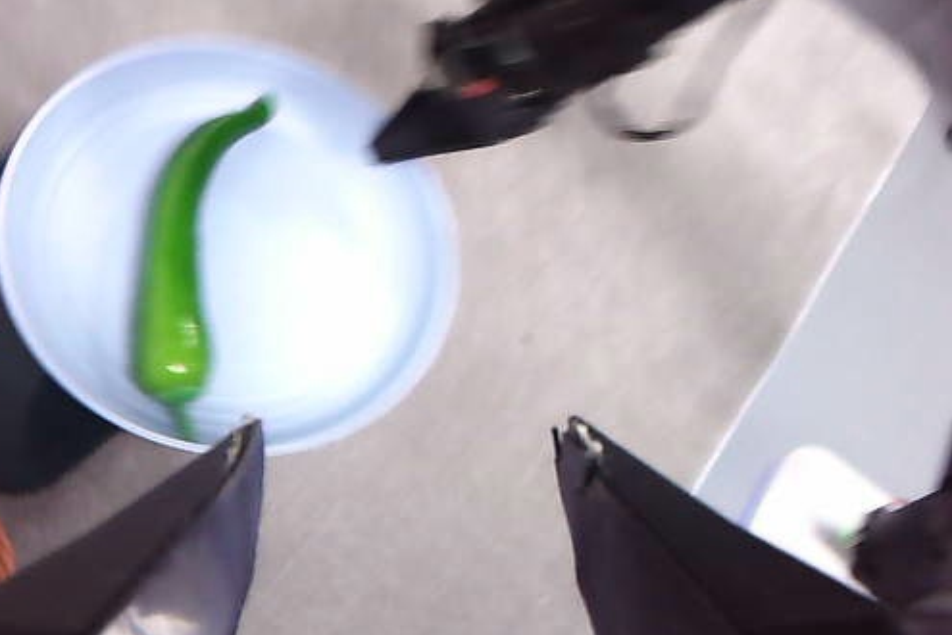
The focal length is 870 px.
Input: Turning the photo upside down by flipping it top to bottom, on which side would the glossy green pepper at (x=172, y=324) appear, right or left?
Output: Left
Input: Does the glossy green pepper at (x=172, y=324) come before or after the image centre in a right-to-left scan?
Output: After
